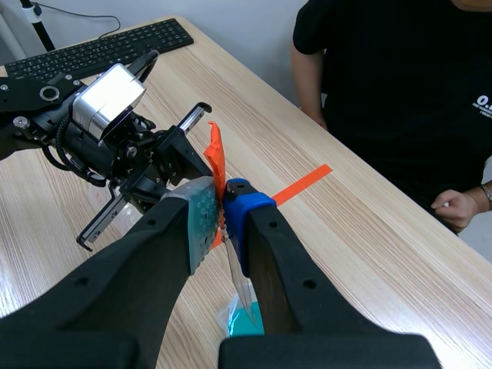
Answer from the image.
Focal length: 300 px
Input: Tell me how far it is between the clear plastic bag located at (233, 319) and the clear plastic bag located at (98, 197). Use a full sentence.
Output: In the real scene, the clear plastic bag located at (233, 319) and the clear plastic bag located at (98, 197) are separated by 0.298 m, point to point.
